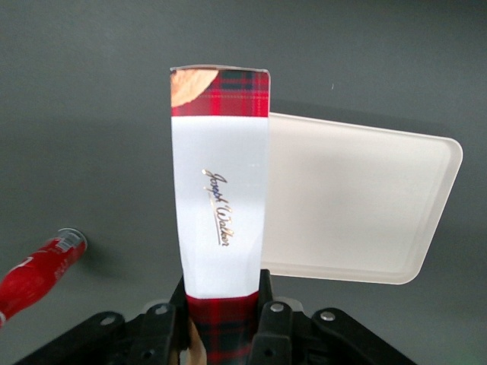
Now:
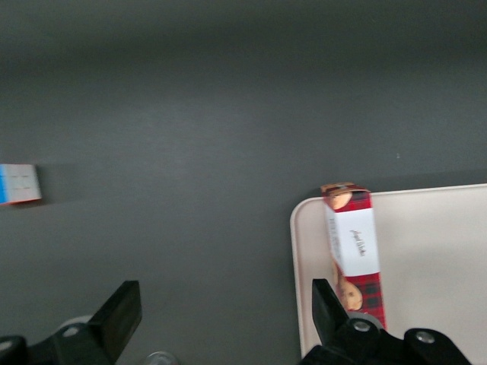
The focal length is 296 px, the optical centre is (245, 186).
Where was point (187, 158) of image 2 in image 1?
[138, 42]
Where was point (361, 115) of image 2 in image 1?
[318, 45]
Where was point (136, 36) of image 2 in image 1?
out of view
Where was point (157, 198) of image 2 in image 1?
[100, 78]
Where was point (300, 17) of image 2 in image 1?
out of view
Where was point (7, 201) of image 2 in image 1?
out of view
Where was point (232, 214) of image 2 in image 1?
hidden
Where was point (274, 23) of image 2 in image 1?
out of view
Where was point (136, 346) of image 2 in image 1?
[64, 218]
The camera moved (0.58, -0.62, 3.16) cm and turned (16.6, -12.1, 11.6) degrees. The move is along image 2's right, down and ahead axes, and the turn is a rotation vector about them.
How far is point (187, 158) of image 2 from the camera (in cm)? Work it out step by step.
Match in image 1: (138, 42)
Lens distortion: small
Corrected for the turn = (138, 42) rotated by (-16.6, 12.1, -11.6) degrees = (195, 157)
Parallax in x = 195 - 187 = 8 px, too small to triangulate
Estimated depth ~ 42.3 cm
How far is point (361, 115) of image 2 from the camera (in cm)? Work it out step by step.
Match in image 1: (318, 45)
Lens distortion: small
Corrected for the turn = (318, 45) rotated by (-16.6, 12.1, -11.6) degrees = (357, 117)
Parallax in x = 357 - 361 = -4 px, too small to triangulate
Estimated depth ~ 39.2 cm
